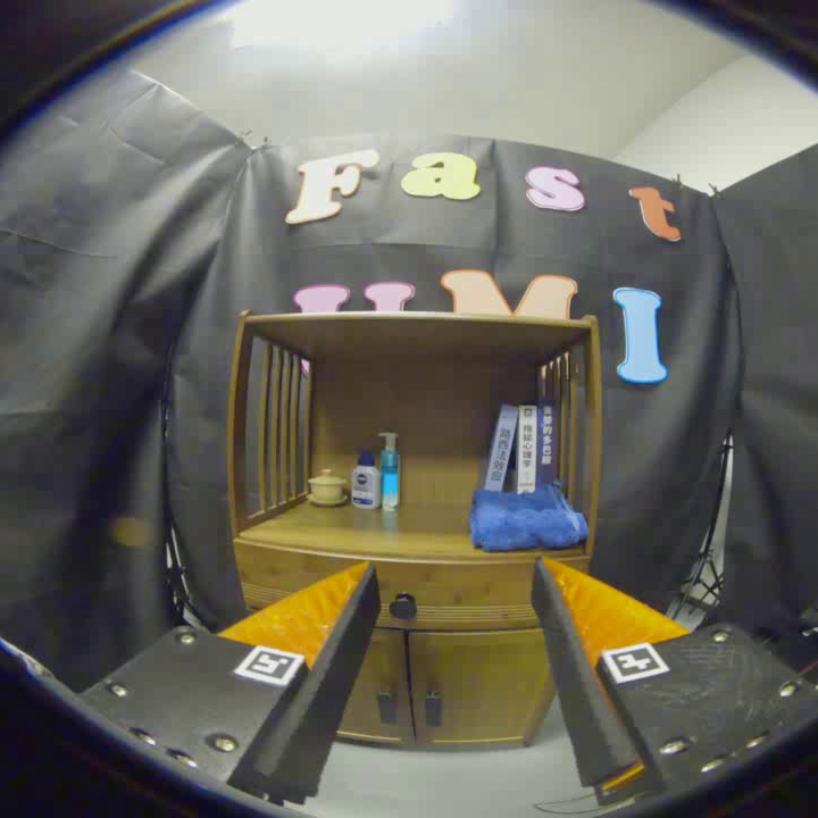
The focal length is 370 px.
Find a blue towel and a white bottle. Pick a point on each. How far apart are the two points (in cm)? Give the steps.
Blue towel: at (516, 520), depth ≈ 51.7 cm
White bottle: at (365, 475), depth ≈ 76.1 cm
Gap across the image ≈ 28.4 cm
Depth gap = 76.1 - 51.7 = 24.4 cm
Straight-line distance = √(gap across the image² + depth gap²) = √(28.4² + 24.4²) = 37.4 cm
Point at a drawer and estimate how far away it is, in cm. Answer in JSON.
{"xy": [470, 594], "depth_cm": 48.4}
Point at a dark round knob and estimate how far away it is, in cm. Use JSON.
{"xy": [405, 609], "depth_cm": 44.3}
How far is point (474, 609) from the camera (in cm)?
48.4
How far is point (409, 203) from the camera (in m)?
0.898
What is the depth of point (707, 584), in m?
1.040
